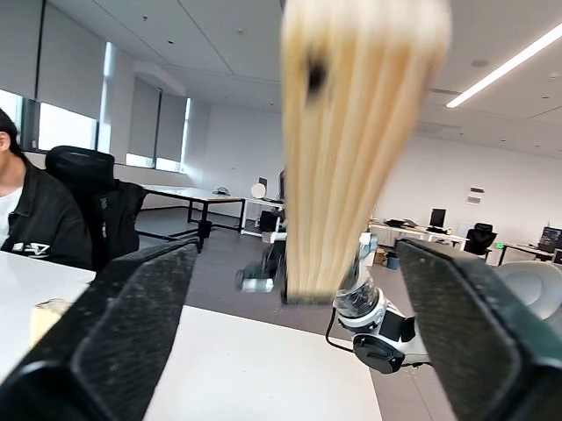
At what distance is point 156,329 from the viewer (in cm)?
6.9

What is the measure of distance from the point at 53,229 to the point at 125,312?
3.653ft

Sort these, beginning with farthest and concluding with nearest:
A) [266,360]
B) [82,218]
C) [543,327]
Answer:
1. [82,218]
2. [266,360]
3. [543,327]

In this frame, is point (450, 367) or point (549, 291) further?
point (549, 291)

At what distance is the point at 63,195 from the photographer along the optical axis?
0.911 metres

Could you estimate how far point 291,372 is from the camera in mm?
509

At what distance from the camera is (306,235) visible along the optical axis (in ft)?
0.372

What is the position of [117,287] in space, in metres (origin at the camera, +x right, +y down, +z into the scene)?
(-0.039, 0.014, 0.061)

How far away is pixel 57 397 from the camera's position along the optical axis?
4.4 centimetres

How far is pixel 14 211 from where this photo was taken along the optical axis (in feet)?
2.750

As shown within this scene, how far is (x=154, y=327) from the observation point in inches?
2.69

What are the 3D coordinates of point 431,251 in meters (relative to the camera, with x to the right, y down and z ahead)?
(0.043, 0.007, 0.080)

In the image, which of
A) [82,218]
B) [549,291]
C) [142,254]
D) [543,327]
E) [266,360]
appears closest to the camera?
[543,327]

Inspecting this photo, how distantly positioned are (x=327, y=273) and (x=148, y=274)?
8.3cm

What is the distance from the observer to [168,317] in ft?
0.247

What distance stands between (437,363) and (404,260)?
3.2 cm

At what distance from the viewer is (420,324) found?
8.0 centimetres

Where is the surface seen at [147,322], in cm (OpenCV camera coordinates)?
(-3.4, 2.3, 6.5)

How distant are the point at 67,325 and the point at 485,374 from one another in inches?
3.22

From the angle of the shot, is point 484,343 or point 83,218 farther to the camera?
point 83,218

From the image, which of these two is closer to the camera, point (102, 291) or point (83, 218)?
point (102, 291)

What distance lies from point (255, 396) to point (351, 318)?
216mm

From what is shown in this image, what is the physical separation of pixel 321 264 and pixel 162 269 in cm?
7.2
